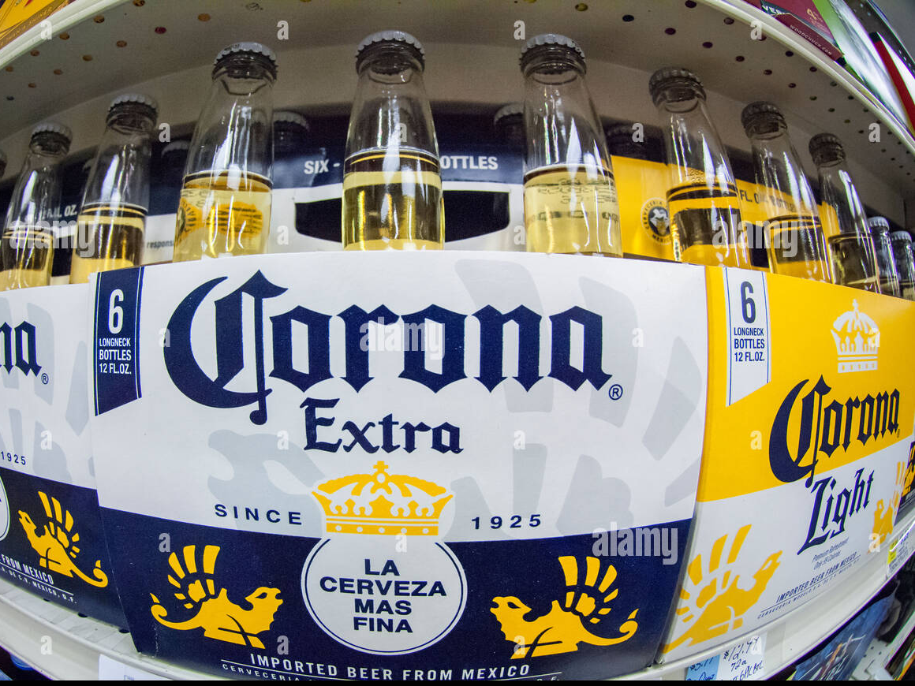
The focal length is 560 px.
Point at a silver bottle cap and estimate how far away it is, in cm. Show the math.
Pixel: (390, 38)
Endpoints: (357, 44), (423, 45)
Span in pixels = √((423 − 357)² + (45 − 44)²) = 66 px
Real span ≈ 2.7 cm
Depth = focal length × real span / span in pixels = 560 × 2.7 / 66 = 22.9 cm
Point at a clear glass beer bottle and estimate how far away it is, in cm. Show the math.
Pixel: (565, 154)
Endpoints: (547, 34), (580, 251)
Span in pixels = √((580 − 547)² + (251 − 34)²) = 219 px
Real span ≈ 9.2 cm
Depth = focal length × real span / span in pixels = 560 × 9.2 / 219 = 23.5 cm
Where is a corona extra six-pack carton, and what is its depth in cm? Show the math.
Pixel: (401, 461)
Endpoints: (98, 461), (699, 461)
Span in pixels = 699 − 98 = 601 px
Real span ≈ 21.9 cm
Depth = focal length × real span / span in pixels = 560 × 21.9 / 601 = 20.4 cm
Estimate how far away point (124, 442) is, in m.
0.223
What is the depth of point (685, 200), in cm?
25.9
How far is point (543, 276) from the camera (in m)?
0.195
